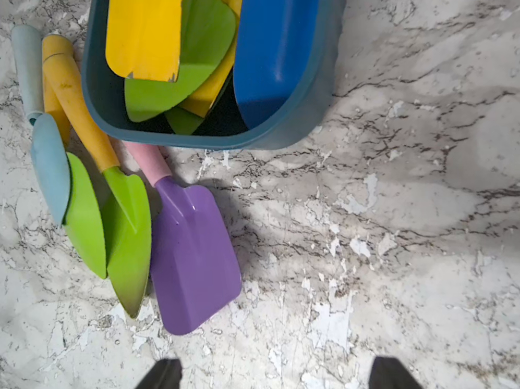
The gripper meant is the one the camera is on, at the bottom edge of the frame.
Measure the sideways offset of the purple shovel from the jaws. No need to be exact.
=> Left by 2 inches.
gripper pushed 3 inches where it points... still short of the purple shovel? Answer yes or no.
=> Yes.
